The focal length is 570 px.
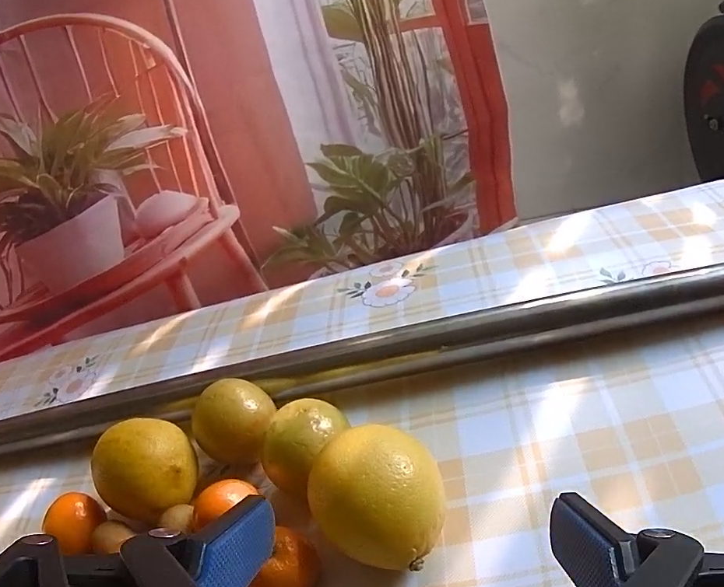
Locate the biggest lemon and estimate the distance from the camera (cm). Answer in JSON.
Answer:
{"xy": [376, 494], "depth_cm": 21.1}

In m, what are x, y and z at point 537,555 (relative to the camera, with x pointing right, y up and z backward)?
(0.071, -0.107, -0.214)

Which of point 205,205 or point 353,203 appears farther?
point 353,203

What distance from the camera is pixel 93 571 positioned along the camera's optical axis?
8.0 centimetres

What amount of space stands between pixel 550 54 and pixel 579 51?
7.3 centimetres

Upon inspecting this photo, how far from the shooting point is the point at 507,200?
1.062 m

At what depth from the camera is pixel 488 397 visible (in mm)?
300

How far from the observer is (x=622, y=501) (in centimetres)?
22.1

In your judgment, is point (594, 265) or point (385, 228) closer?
point (594, 265)

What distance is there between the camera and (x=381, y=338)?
0.325 meters

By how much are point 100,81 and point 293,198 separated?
32.8 cm

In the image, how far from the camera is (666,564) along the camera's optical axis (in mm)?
73

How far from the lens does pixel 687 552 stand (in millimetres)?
75

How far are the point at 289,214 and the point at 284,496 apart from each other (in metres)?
0.603

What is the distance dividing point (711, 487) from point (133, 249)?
69.3 cm

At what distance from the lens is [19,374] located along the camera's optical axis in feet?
1.643

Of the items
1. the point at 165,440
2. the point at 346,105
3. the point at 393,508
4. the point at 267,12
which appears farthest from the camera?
the point at 346,105

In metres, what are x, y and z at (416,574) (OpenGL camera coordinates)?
(0.022, -0.118, -0.224)
